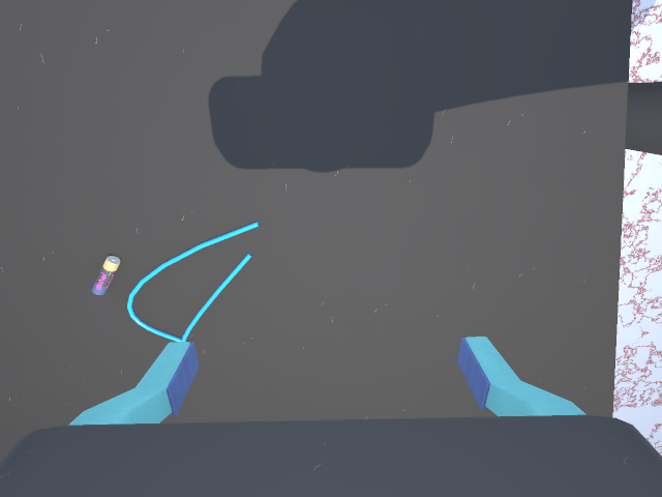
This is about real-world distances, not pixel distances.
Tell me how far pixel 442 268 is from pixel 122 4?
406 millimetres

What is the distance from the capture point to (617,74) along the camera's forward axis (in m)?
0.327

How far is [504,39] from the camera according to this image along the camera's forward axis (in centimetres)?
31.6

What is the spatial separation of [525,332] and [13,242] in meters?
0.622

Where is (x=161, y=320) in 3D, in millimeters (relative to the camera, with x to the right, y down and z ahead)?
(-213, 90, 438)

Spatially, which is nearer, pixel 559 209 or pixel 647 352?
pixel 559 209

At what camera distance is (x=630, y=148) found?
19.51 inches

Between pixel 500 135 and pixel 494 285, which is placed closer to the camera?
pixel 500 135

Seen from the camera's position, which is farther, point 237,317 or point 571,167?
point 237,317

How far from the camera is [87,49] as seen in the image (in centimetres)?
31.9

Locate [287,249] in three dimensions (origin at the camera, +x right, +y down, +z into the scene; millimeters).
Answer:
(-50, 1, 399)

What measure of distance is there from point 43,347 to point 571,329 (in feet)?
2.236

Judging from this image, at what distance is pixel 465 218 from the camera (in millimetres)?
385

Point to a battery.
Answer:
(106, 275)

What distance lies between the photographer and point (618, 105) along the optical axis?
33.8 cm

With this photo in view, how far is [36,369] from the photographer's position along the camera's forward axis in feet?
1.540

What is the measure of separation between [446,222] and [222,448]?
355mm

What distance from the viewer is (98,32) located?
314 millimetres
